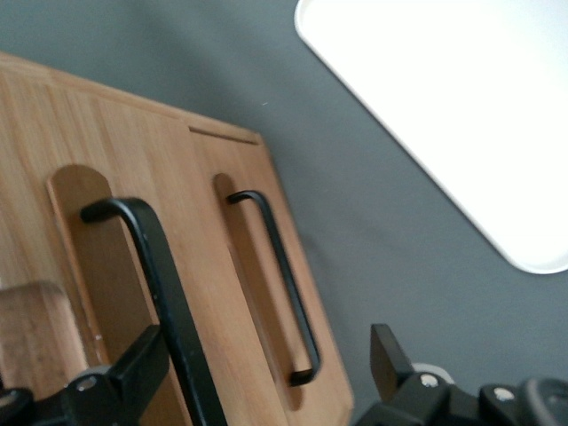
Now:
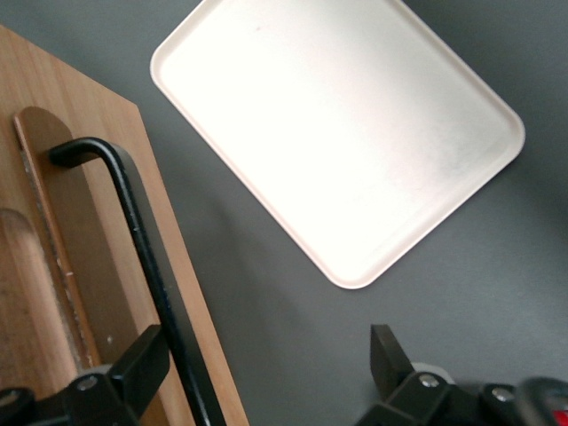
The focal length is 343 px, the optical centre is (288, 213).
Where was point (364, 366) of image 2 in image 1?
[548, 361]
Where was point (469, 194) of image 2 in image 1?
out of view
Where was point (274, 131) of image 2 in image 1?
[445, 79]
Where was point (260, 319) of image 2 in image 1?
[416, 296]
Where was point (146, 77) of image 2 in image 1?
[291, 25]
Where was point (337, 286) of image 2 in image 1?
[517, 269]
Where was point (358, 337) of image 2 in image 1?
[543, 327]
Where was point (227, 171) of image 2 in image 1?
[383, 129]
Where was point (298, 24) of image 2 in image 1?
out of view
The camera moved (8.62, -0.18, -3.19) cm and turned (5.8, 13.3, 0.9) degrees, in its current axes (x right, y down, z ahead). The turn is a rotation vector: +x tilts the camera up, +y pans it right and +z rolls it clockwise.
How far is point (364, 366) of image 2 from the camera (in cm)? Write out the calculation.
Match in image 1: (548, 361)
Lens distortion: small
Without the rotation = (548, 361) rotated by (-5.8, -13.3, -0.9) degrees = (450, 378)
Disparity in x = 450 - 364 = 86 px
Pixels from centre = 450 - 288 = 162 px
Depth = (focal length × move right - pixels from centre × move ahead) / disparity = (343 × 8.62 - 162 × (-3.19)) / 86 = (2956.66 - (-516.78)) / 86 = 3473.44 / 86 = 40.4 cm
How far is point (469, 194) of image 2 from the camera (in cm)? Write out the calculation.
Match in image 1: out of view, so can't triangulate
Depth by eye ≈ 37.5 cm
